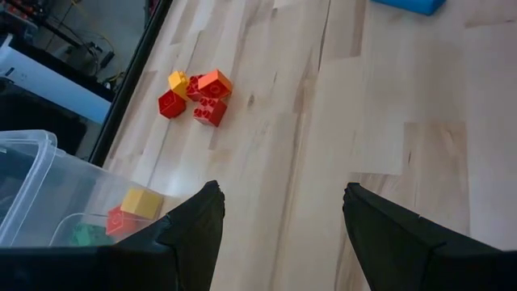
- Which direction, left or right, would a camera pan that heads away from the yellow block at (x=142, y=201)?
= right
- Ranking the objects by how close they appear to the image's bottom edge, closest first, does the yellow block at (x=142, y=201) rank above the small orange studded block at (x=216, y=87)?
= yes
